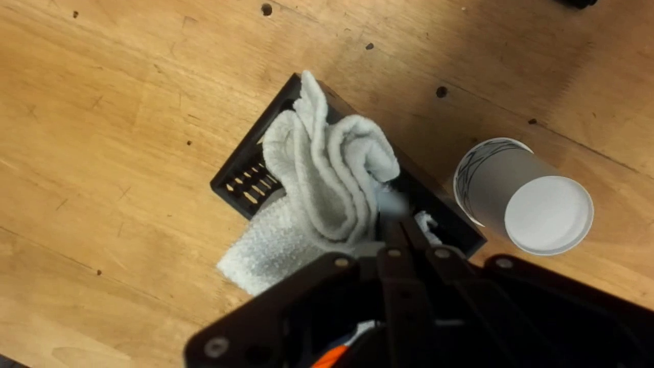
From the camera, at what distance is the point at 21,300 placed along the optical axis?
0.40 meters

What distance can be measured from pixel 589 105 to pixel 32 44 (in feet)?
1.55

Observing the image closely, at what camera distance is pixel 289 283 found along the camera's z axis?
110 millimetres

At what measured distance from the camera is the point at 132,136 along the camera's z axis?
34.3 centimetres

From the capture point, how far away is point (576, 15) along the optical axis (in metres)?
0.28

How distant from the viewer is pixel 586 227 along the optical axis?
22.8 cm

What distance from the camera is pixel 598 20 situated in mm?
282

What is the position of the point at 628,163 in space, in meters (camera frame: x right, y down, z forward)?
(0.242, -0.018, 0.303)

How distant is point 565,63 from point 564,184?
0.12 m

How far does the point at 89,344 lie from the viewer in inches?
15.79

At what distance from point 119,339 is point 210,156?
0.746 ft

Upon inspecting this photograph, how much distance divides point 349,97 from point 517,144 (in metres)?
0.14

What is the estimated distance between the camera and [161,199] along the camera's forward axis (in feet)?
1.16

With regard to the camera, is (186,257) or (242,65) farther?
(186,257)

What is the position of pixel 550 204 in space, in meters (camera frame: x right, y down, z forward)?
(0.135, 0.011, 0.228)

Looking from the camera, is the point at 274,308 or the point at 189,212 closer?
the point at 274,308

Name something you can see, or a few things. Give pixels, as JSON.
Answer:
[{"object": "towel", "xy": [332, 205]}, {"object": "basket", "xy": [252, 135]}]

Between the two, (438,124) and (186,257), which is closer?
(438,124)
